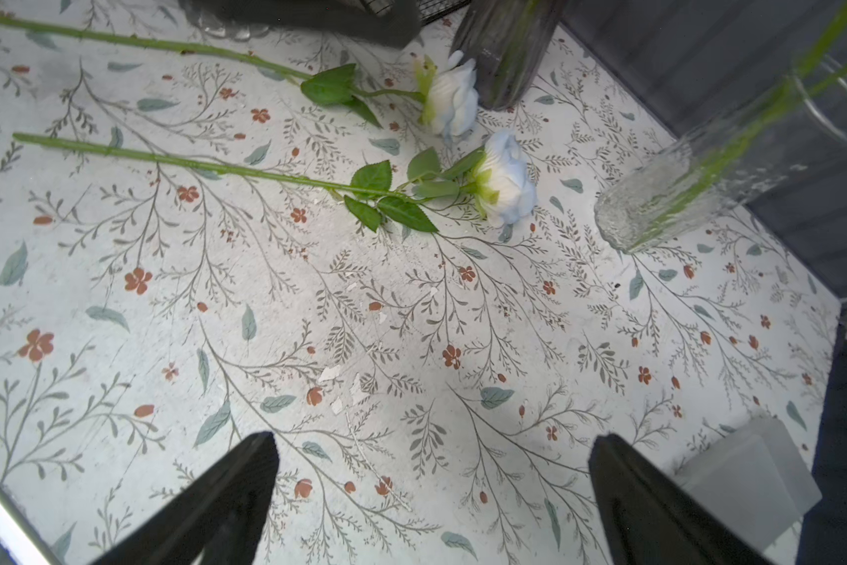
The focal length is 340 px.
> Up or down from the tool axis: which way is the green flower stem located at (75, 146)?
Up
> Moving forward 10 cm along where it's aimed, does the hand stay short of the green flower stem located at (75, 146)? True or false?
True
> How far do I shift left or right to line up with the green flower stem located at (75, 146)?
Left by 28.8 cm
